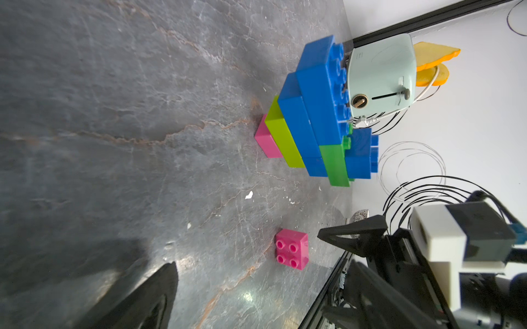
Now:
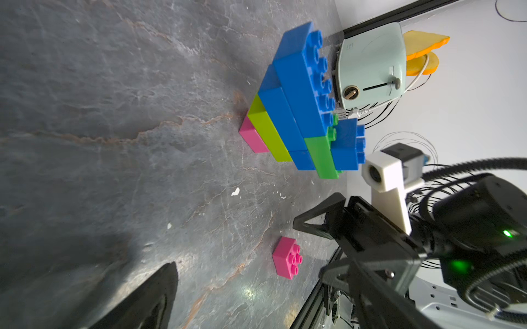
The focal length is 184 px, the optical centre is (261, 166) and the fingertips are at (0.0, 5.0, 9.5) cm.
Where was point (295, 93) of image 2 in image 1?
[315, 102]
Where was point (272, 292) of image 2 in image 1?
[279, 296]
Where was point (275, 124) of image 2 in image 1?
[291, 131]
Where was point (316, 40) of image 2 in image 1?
[338, 53]
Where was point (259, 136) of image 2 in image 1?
[274, 142]
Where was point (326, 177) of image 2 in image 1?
[337, 184]
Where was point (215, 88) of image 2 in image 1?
[235, 94]
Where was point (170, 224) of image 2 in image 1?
[189, 224]
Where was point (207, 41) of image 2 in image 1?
[229, 49]
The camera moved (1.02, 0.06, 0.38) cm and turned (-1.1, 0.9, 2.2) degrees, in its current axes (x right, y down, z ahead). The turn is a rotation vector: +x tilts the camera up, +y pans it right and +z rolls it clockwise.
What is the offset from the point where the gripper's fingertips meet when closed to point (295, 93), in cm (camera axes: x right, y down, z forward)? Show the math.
In image 1: (315, 102)
Lens distortion: small
Without the rotation = (315, 102) rotated by (1.1, -0.9, -2.2) degrees = (310, 96)
Parallax in x = 310 − 295 = 15 px
Pixels from centre = 310 − 261 = 49 px
Depth = (focal length × move right − pixels from centre × move ahead) ÷ parallax = (184 × 1.02 − 49 × 0.38) ÷ 15 = (187.68 − 18.62) ÷ 15 = 169.06 ÷ 15 = 11.3 cm
Right of the camera ≈ 2.1 cm
Down from the camera ≈ -4.2 cm
From the fingertips = (right, down, depth) − fingertips = (2.1, -4.2, 11.3) − (0.0, 5.0, 9.5) = (2.1, -9.2, 1.8) cm
Would closing now pinch that exact spot? no
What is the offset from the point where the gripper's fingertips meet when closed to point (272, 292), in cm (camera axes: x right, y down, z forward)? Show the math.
In image 1: (279, 296)
Lens distortion: small
Without the rotation = (279, 296) rotated by (1.1, -0.9, -2.2) degrees = (281, 290)
Parallax in x = 281 − 272 = 9 px, too small to triangulate
Estimated depth ≈ 21.9 cm
Right of the camera ≈ 1.2 cm
Down from the camera ≈ 14.0 cm
From the fingertips = (right, down, depth) − fingertips = (1.2, 14.0, 21.9) − (0.0, 5.0, 9.5) = (1.2, 9.0, 12.4) cm
Would closing now pinch that exact spot? no
